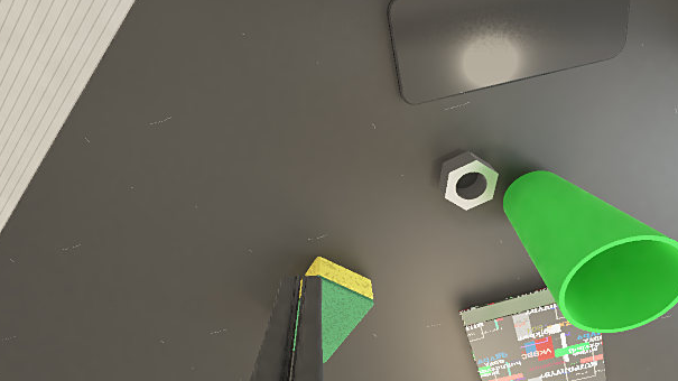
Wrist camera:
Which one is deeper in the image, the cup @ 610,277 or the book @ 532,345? book
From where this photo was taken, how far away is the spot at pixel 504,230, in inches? 13.3
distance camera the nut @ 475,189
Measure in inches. 12.1
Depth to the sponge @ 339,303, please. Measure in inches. 13.1
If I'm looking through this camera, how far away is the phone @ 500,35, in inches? 10.0
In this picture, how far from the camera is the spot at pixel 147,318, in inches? 15.2
